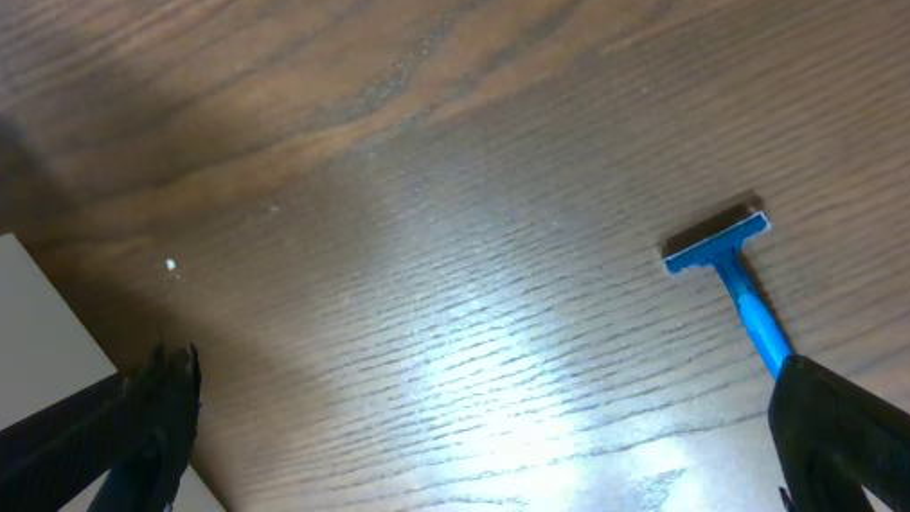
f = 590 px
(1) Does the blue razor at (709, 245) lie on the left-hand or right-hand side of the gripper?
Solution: right
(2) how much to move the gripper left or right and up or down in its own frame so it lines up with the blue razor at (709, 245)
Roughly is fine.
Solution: 9 cm right; 4 cm down
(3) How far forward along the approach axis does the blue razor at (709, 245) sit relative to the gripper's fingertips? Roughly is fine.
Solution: 13 cm
